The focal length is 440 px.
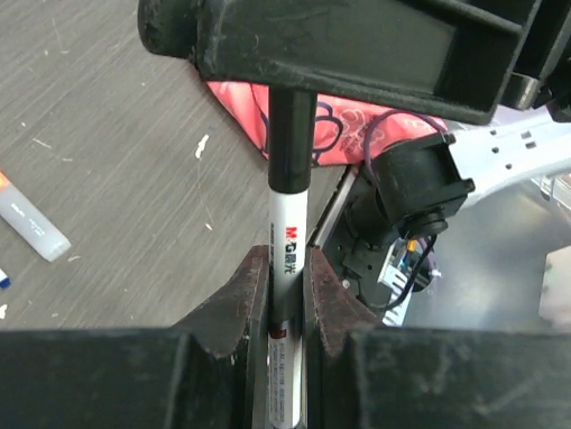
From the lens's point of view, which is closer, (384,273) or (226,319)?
(226,319)

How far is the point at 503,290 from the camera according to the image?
1.848ft

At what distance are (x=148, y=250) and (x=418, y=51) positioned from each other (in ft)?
1.154

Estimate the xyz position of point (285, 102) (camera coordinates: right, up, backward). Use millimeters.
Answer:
(0, 26, -101)

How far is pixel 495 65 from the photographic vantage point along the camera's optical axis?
0.102 metres

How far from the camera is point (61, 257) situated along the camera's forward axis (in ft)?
1.224

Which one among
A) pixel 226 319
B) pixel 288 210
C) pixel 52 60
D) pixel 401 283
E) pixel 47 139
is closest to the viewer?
pixel 226 319

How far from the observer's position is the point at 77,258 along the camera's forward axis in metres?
0.378

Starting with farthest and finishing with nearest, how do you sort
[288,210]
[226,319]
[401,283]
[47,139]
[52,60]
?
1. [401,283]
2. [52,60]
3. [47,139]
4. [288,210]
5. [226,319]

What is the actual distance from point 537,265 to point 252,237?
1.370 feet

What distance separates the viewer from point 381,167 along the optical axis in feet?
1.317

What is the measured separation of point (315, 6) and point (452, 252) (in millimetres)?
527

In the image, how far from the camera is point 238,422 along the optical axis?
2.82 inches

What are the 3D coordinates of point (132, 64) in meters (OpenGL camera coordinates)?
(-0.166, 0.163, -0.473)

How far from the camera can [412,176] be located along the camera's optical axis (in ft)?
1.264

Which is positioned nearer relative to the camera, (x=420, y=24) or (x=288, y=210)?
(x=420, y=24)

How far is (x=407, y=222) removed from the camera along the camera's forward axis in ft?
1.304

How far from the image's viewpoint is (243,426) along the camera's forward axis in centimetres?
7.8

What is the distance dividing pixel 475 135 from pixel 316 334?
1.191 ft

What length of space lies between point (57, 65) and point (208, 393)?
477 mm

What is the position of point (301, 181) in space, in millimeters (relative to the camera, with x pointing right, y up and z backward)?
(4, 8, -111)
